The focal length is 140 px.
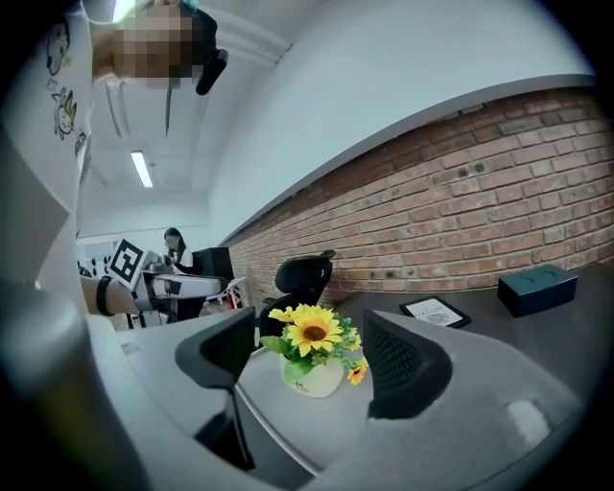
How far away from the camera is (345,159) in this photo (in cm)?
61.3

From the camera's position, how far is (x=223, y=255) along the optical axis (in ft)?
5.280

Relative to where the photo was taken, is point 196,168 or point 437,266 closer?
point 437,266

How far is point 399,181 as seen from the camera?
0.521 m

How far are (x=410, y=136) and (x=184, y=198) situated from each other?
13.445ft

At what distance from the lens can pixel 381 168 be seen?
0.564m

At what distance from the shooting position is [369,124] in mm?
438

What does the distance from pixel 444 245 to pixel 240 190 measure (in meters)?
1.648

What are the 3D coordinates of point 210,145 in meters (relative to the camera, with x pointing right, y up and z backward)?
(-1.546, 1.523, -1.778)

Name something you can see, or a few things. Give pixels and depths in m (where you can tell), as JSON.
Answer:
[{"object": "tray", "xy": [289, 418]}, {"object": "pot", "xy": [313, 377], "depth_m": 0.187}]

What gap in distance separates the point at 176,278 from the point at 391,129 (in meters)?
0.721

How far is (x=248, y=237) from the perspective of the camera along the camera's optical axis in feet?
5.597

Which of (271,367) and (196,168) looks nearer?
(271,367)

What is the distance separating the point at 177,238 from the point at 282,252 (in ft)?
4.005

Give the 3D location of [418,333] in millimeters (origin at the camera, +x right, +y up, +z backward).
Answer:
(47, -39, -47)

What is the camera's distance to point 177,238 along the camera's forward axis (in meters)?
1.267

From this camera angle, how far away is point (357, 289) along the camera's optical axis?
0.729m

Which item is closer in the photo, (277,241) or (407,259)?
(407,259)
